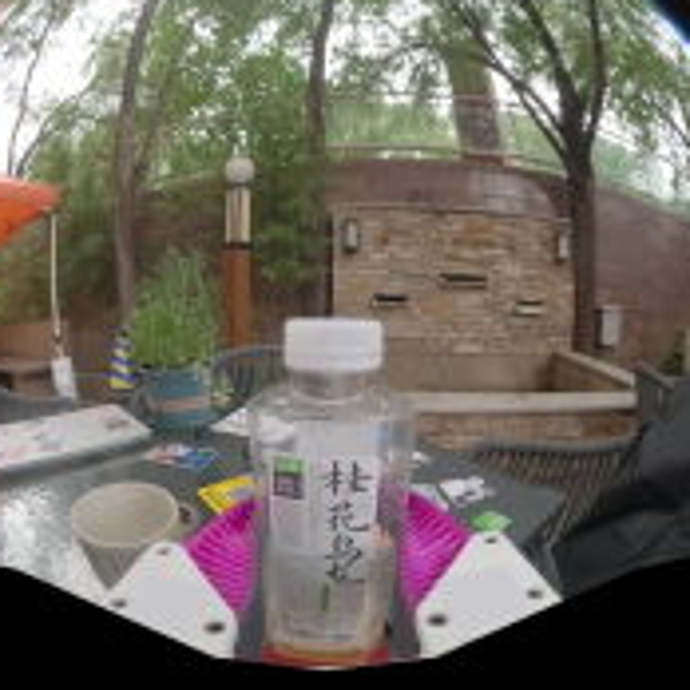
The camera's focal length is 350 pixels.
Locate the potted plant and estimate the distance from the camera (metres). 176,343, 0.60 metres
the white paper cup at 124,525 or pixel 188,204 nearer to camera the white paper cup at 124,525
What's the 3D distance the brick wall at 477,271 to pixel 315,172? ~1.80 metres
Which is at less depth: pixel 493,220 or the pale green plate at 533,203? I can't see the pale green plate here.
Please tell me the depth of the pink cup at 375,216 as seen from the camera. I can't find the pink cup in this picture.
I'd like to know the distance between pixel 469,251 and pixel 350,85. ~2.28 metres
